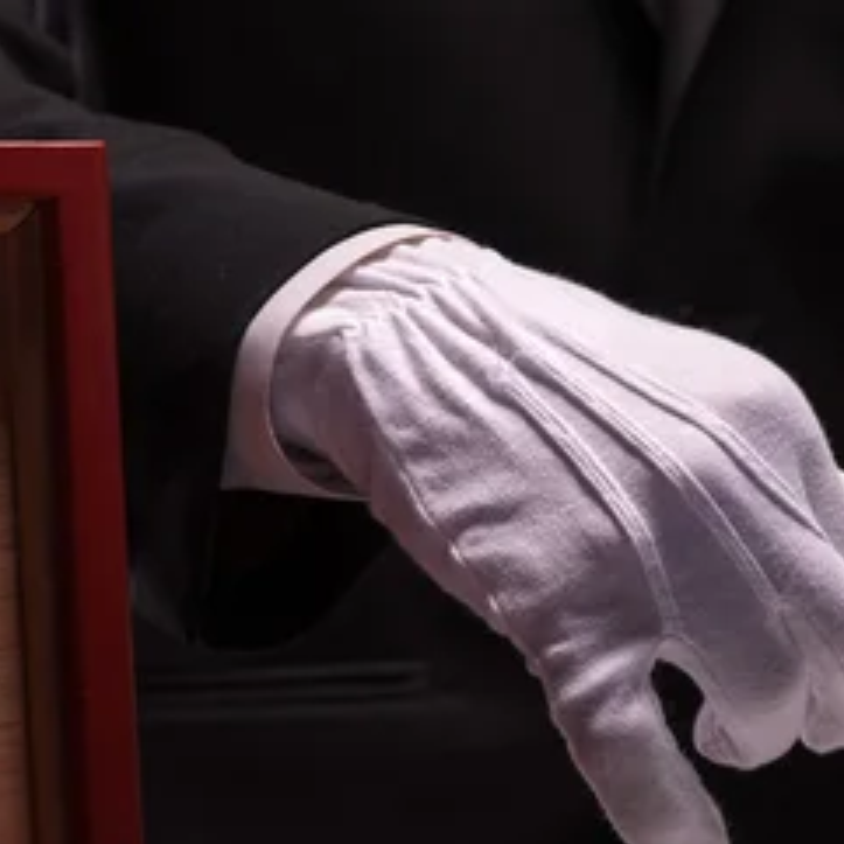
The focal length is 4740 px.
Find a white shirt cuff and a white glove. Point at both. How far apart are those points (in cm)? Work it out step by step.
White shirt cuff: at (260, 369), depth ≈ 129.7 cm
White glove: at (607, 520), depth ≈ 118.6 cm
Gap in the image plane ≈ 10.4 cm
Depth gap = 129.7 - 118.6 = 11.1 cm
Straight-line distance = √(gap in the image plane² + depth gap²) = √(10.4² + 11.1²) = 15.2 cm
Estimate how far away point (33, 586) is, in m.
1.331
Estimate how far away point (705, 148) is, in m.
1.659
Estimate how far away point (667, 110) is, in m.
1.652
